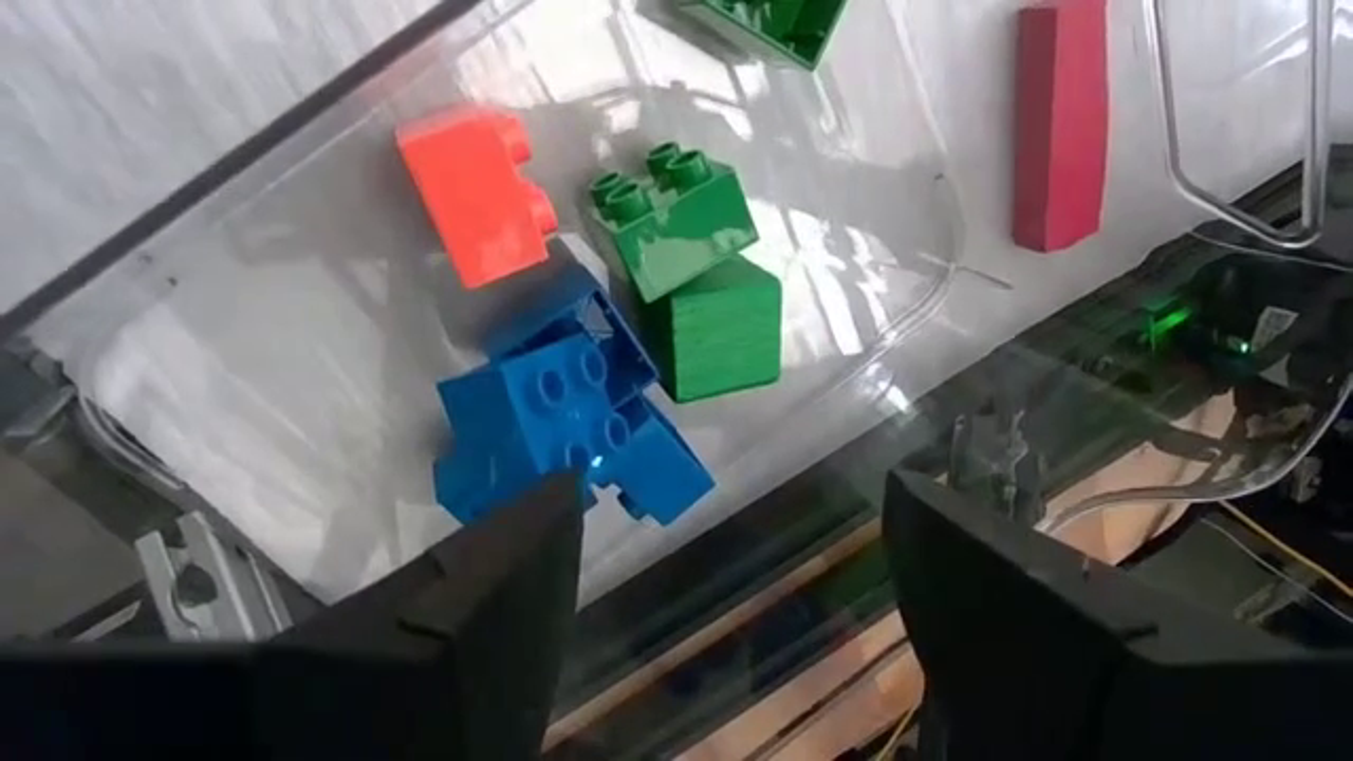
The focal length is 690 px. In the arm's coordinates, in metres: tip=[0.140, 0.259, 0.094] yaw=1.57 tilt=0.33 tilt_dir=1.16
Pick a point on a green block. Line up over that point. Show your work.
Green block: pixel (669, 214)
Where the gripper would land: (637, 330)
Offset right in the image ~ 0.008 m
Offset up in the image ~ 0.028 m
Image right, in the arm's axes = (cos(yaw), sin(yaw)) = (cos(1.57), sin(1.57)) = (0.001, 1.000)
Image up, in the arm's axes = (-sin(yaw), cos(yaw)) = (-1.000, 0.001)
Move = offset right * image right + offset up * image up = 0.008 * (0.001, 1.000) + 0.028 * (-1.000, 0.001) = (-0.028, 0.008) m
Target = tip + move = (0.140, 0.259) + (-0.028, 0.008) = (0.112, 0.267) m
Distance to move = sqrt((-0.028)**2 + 0.008**2) = 0.029 m
Lined up before moving (within 0.02 m)? 0.029 >= 0.02, so no
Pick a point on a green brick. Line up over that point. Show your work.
Green brick: pixel (795, 43)
Where the gripper would land: (637, 330)
Offset right in the image ~ 0.040 m
Offset up in the image ~ 0.063 m
Image right, in the arm's axes = (cos(yaw), sin(yaw)) = (cos(1.57), sin(1.57)) = (0.001, 1.000)
Image up, in the arm's axes = (-sin(yaw), cos(yaw)) = (-1.000, 0.001)
Move = offset right * image right + offset up * image up = 0.040 * (0.001, 1.000) + 0.063 * (-1.000, 0.001) = (-0.063, 0.040) m
Target = tip + move = (0.140, 0.259) + (-0.063, 0.040) = (0.077, 0.299) m
Distance to move = sqrt((-0.063)**2 + 0.040**2) = 0.075 m
Lined up before moving (within 0.02 m)? 0.075 >= 0.02, so no
